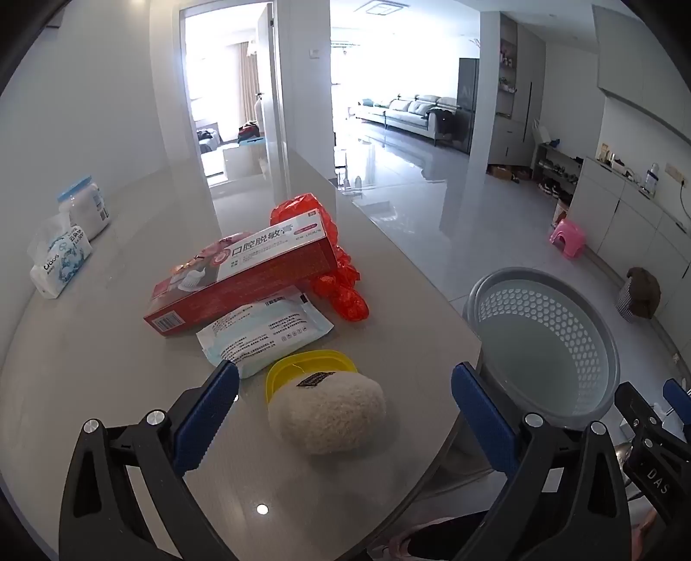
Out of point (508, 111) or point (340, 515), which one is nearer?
point (340, 515)

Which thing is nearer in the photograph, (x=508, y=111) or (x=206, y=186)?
(x=206, y=186)

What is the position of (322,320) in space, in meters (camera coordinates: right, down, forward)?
(-0.022, 0.029, 0.246)

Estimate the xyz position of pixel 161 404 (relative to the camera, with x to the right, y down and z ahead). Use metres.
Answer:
(-0.172, 0.107, 0.184)

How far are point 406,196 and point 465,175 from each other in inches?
48.36

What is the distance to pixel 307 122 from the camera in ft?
6.348

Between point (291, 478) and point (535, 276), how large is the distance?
0.423 meters

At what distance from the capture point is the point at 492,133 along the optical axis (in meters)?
2.563

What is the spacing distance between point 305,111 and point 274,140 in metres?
0.607

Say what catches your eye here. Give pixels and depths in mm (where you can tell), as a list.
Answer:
- crumpled red plastic bag (341,257)
- tissue pack (61,263)
- pale blue wipes packet (264,332): 220 mm
- red toothpaste box (246,276): 217 mm
- yellow lid (311,367)
- blue lid (75,188)

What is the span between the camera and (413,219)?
1.946 m

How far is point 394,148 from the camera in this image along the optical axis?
3.604 metres

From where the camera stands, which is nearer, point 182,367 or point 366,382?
point 366,382

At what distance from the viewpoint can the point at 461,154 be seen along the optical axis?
3.598m

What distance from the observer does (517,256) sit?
159.5 centimetres

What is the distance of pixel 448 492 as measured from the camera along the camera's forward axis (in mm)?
597

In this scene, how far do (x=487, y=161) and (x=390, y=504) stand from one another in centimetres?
374.4

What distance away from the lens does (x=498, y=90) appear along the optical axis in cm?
215.8
